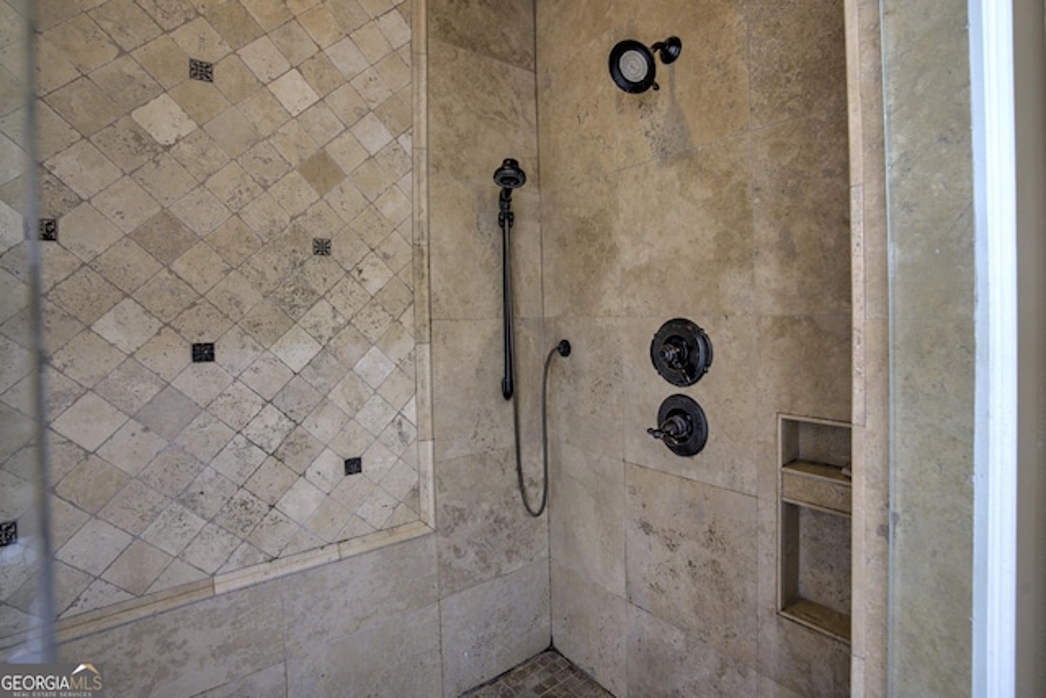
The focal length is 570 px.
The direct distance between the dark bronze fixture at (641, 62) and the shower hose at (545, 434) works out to 1.2 m.
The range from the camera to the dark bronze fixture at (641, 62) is 1.4 m.
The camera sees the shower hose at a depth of 2.0 m.
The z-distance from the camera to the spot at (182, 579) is 1.4 m.
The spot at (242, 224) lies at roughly 1.5 m from the camera.
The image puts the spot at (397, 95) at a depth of 1.7 m.
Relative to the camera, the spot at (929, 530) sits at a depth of 0.8 m.
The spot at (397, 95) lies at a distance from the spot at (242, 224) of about 0.6 m.
